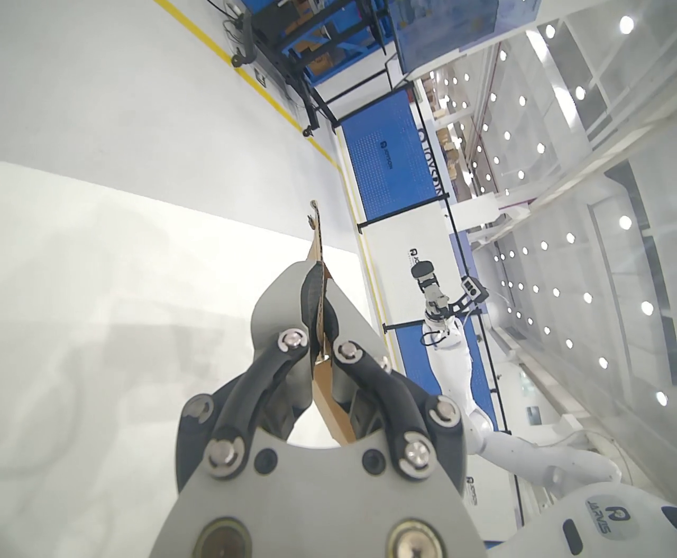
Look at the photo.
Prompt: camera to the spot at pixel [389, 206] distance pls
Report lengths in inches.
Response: The camera is 131.9 in from the spot at pixel [389, 206].

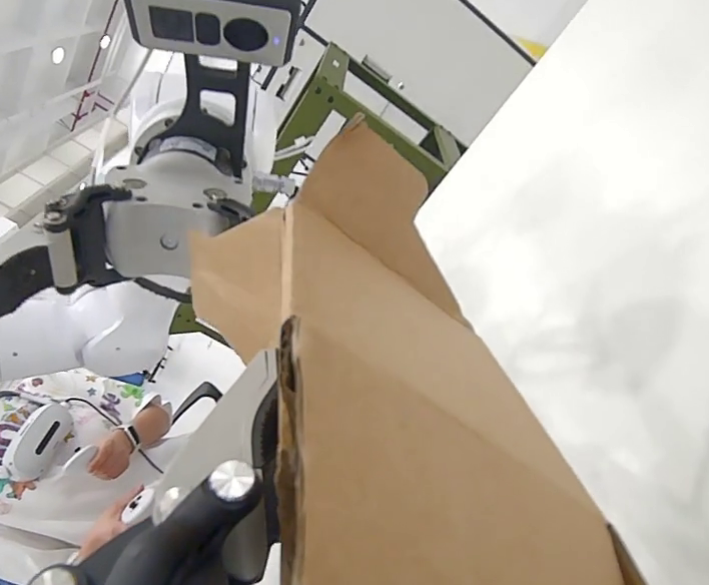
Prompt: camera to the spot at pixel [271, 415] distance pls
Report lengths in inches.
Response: The camera is 3.9 in from the spot at pixel [271, 415].

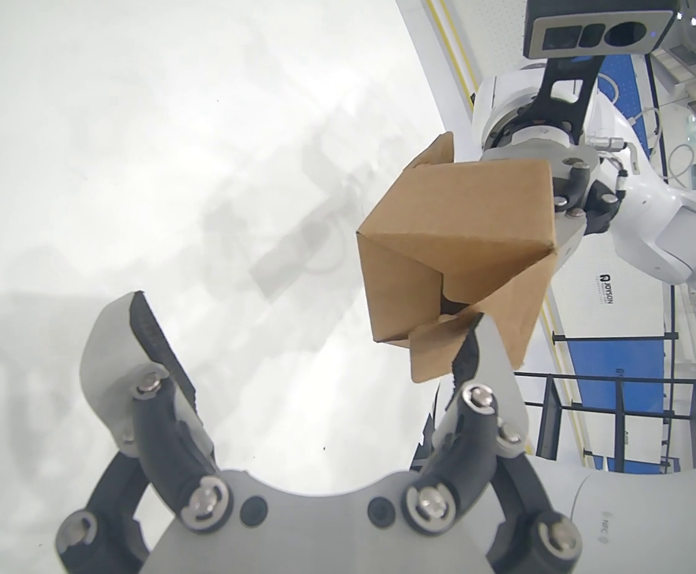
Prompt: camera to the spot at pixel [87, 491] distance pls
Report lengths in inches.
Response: The camera is 5.5 in from the spot at pixel [87, 491].

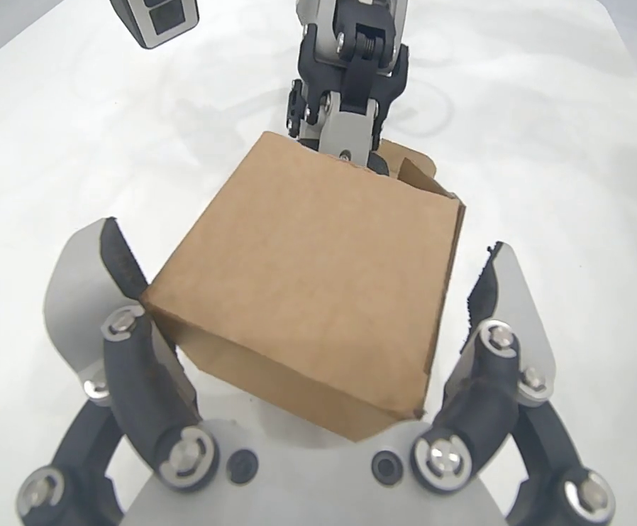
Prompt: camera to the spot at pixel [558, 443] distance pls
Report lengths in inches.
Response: The camera is 3.0 in from the spot at pixel [558, 443].

